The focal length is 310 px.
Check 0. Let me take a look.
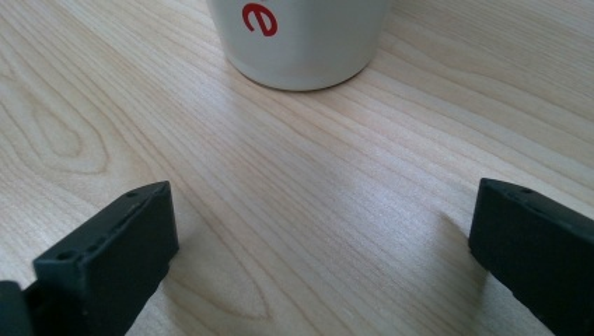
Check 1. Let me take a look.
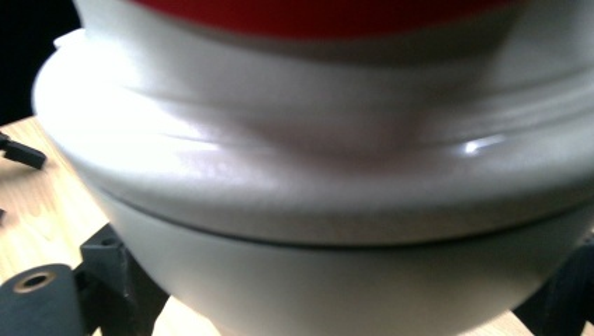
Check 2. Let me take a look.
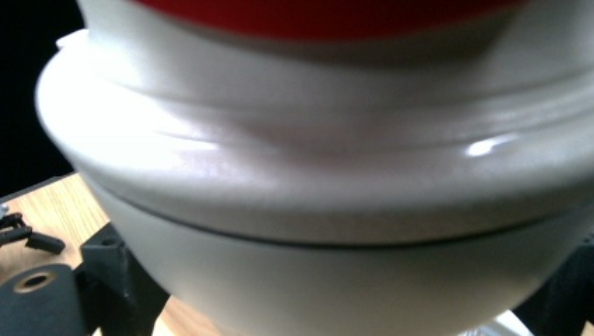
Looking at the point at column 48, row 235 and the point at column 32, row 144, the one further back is the point at column 32, row 144.
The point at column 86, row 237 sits 43.3 centimetres from the camera.
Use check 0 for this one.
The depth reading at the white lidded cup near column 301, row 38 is 9.5 centimetres.
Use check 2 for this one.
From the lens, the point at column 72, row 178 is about 52.9 centimetres away.
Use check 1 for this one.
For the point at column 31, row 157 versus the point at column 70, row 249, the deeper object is the point at column 31, row 157.
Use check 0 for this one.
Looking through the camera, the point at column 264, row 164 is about 10.5 centimetres away.
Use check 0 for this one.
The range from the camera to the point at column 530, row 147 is 10.9 centimetres.
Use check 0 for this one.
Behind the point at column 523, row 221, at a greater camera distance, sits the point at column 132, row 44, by 6.7 centimetres.
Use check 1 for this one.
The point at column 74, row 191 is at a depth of 34.3 centimetres.
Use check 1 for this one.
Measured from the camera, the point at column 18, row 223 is 30.9 centimetres away.
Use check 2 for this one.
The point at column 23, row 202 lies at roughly 48.4 centimetres from the camera.
